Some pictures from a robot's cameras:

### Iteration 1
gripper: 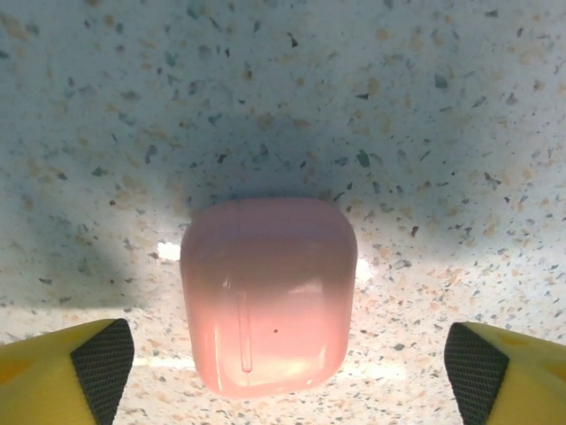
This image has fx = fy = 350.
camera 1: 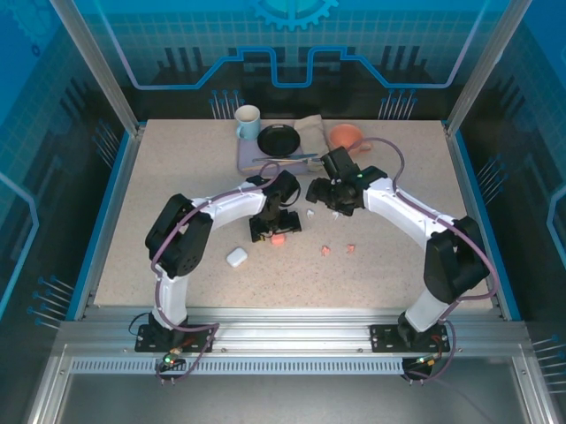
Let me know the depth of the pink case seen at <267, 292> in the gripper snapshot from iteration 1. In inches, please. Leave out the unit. 3.2

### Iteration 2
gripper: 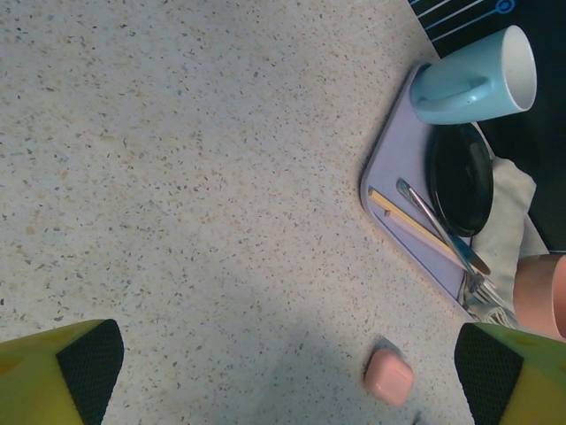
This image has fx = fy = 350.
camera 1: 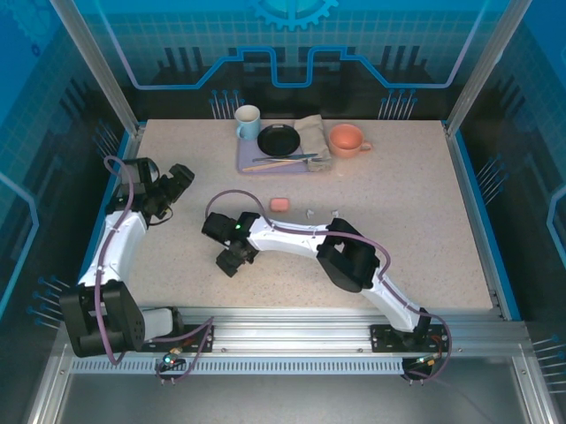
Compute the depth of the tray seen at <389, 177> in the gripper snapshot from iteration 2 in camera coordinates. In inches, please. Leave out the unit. 14.6
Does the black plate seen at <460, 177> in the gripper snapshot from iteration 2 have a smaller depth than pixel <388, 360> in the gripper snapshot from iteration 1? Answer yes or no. No.
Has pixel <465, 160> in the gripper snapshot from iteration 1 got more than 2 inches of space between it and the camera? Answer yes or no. Yes.
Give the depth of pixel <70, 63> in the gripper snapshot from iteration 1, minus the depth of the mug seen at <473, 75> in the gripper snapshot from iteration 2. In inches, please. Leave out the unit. -10.1
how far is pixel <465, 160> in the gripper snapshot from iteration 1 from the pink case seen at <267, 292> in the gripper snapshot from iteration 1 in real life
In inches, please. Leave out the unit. 2.6
